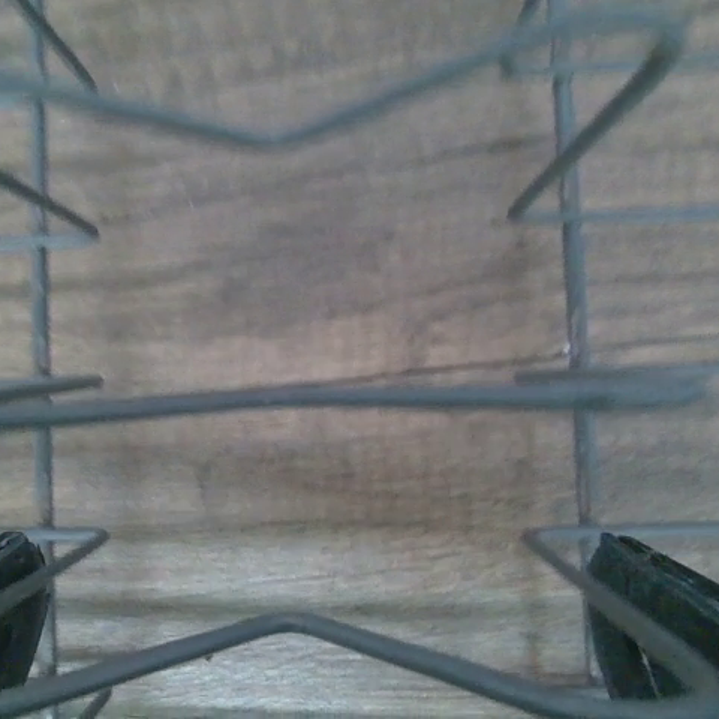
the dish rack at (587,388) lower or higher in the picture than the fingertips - Higher.
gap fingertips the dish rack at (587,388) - 7.7 centimeters.
